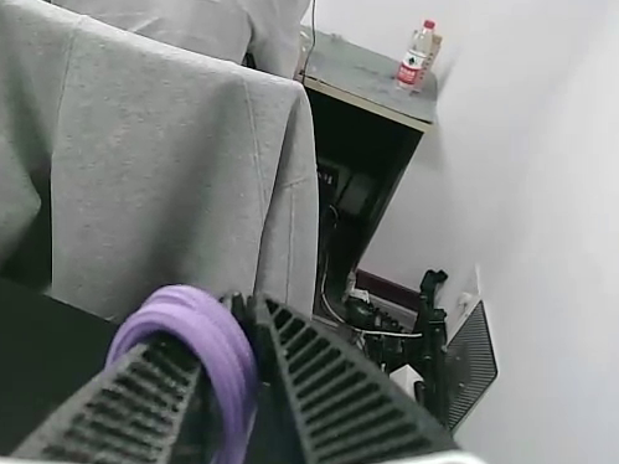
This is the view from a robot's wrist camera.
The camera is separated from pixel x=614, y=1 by 133 cm.
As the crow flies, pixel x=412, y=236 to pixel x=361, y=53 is 61 cm.
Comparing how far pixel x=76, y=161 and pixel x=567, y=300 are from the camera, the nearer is pixel x=76, y=161.
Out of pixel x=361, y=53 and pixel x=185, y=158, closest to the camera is pixel x=185, y=158.
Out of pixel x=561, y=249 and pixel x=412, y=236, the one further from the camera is pixel x=412, y=236.
